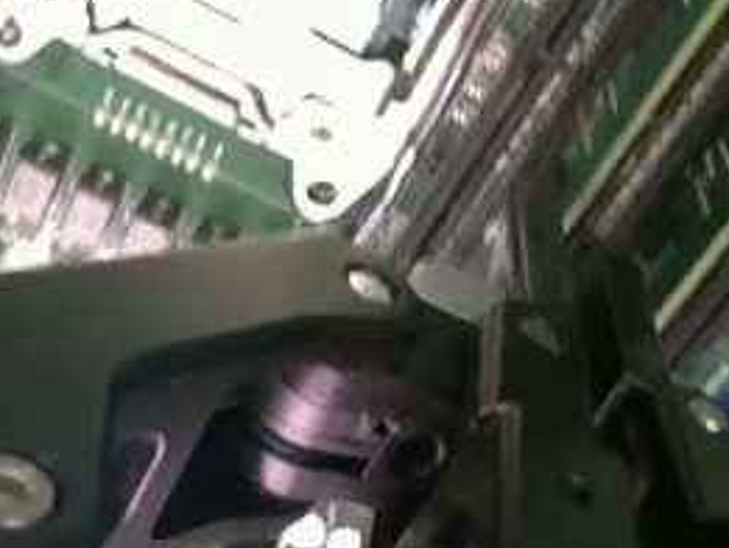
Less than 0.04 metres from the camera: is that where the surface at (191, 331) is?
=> no
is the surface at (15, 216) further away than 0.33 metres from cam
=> no
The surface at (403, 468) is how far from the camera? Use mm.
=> 118 millimetres
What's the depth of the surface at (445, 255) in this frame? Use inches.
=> 7.7 inches
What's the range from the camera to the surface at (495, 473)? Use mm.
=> 96 millimetres
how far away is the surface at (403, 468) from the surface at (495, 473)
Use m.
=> 0.024 metres
